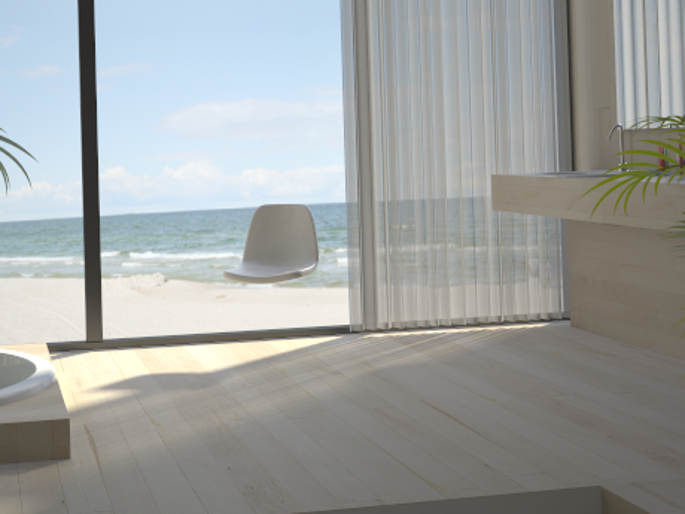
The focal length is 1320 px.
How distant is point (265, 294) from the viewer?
1684 centimetres

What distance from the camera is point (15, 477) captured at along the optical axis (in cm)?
394

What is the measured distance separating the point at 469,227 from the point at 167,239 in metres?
10.4

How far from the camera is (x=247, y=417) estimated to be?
15.5ft

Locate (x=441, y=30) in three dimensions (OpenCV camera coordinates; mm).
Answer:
(494, -1125, 6514)

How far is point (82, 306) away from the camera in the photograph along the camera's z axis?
648 inches

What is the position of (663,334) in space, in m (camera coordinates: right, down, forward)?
(1.38, 0.33, 5.85)

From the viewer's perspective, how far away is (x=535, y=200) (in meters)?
6.08

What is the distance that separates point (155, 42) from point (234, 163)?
1.83 metres

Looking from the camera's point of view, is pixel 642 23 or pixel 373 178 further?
pixel 373 178

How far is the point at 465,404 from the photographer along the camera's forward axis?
16.0ft

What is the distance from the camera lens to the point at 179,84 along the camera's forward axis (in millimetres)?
16479

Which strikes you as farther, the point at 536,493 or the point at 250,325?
the point at 250,325

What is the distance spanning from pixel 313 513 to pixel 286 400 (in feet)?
4.94

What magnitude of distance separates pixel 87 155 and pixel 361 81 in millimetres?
1389

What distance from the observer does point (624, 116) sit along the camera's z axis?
6275 millimetres

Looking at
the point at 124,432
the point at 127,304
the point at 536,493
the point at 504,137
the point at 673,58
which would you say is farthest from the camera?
the point at 127,304

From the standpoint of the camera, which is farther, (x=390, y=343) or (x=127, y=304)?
(x=127, y=304)

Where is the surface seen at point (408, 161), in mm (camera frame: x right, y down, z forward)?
(327, -473, 6534)

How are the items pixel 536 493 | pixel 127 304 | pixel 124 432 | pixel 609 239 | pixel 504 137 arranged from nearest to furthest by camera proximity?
pixel 536 493
pixel 124 432
pixel 609 239
pixel 504 137
pixel 127 304

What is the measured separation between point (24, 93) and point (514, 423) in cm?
1263

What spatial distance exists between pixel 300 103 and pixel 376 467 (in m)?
12.9

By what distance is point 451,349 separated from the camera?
6.12 m
